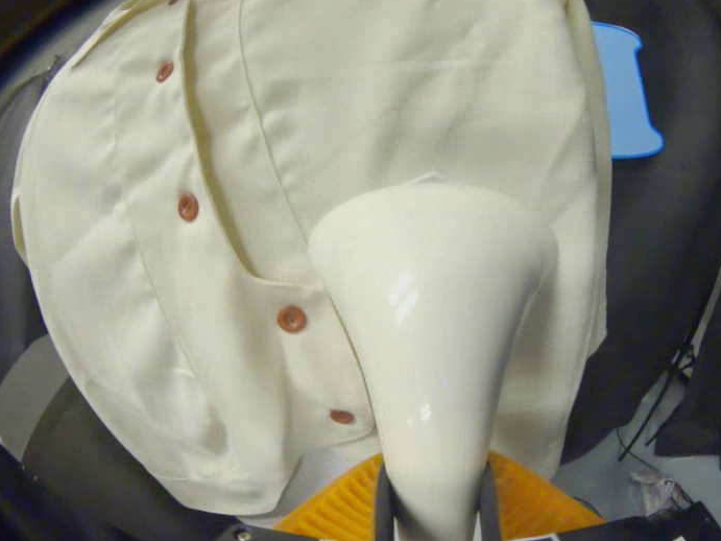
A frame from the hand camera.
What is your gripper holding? A glossy white object with a flared head
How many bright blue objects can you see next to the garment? There is one bright blue object.
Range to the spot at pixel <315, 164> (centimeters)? 14.0
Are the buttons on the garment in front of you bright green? No, the buttons on the garment are brown.
